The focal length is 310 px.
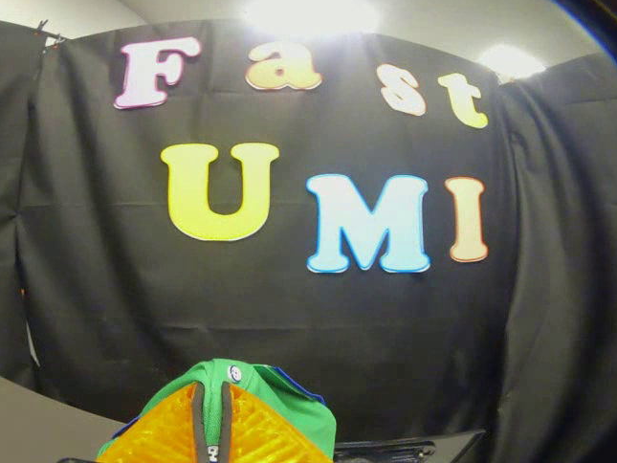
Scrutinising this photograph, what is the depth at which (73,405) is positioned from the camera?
668 millimetres

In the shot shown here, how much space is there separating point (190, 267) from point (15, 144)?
0.726m

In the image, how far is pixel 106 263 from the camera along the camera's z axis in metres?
0.749

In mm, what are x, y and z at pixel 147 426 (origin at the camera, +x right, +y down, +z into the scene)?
(-50, 76, 76)

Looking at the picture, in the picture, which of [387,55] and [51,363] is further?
[387,55]

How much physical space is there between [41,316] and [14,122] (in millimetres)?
721

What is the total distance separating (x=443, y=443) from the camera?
32.7 centimetres

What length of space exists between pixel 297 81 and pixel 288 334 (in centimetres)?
86.6

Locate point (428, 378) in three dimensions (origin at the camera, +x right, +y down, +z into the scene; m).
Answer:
(0.454, 0.548, 0.924)

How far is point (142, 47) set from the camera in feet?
2.576

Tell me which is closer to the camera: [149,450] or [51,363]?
[149,450]

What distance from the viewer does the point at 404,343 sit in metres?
0.897

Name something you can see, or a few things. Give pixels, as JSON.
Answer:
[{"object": "green garment", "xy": [297, 415]}]

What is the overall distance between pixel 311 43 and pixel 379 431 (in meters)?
1.548

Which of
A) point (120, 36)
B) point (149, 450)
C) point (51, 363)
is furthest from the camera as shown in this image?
point (120, 36)

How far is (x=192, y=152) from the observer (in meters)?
0.824

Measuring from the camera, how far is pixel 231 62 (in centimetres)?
85.1

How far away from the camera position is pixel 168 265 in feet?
2.615
